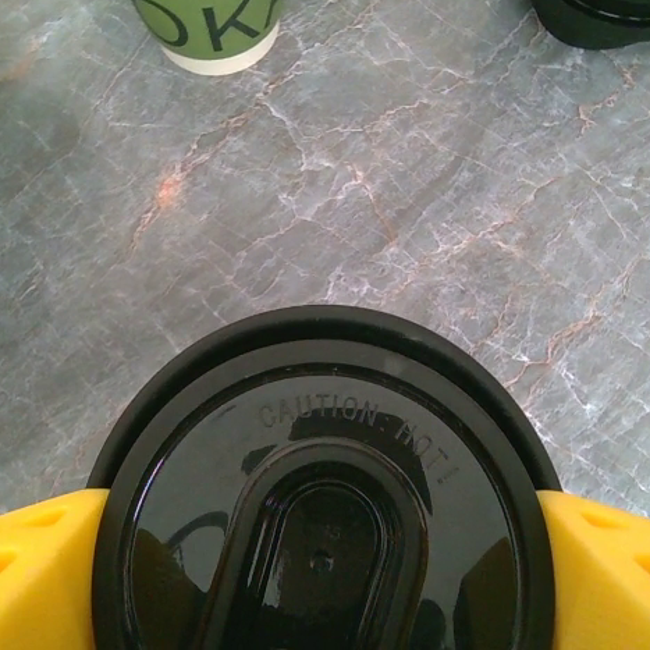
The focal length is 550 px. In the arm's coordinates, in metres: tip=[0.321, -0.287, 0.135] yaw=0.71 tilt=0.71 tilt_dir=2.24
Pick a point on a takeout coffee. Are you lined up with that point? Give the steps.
Takeout coffee: at (320, 400)
Where the gripper would land if lowered straight down: (320, 519)
Gap right in the picture ~ 0.000 m
Gap up in the picture ~ 0.018 m
Picture right, in the arm's axes = (cos(yaw), sin(yaw)) = (cos(0.71), sin(0.71)) = (0.758, 0.652)
Picture up, in the arm's axes = (-sin(yaw), cos(yaw)) = (-0.652, 0.758)
Move = gap right * picture right + gap up * picture up = 0.000 * (0.758, 0.652) + 0.018 * (-0.652, 0.758) = (-0.012, 0.014) m
New position = tip + move = (0.321, -0.287) + (-0.012, 0.014) = (0.309, -0.273) m
Length of the move = sqrt((-0.012)**2 + 0.014**2) = 0.018 m
Lined up (within 0.02 m)? 0.018 < 0.02, so yes
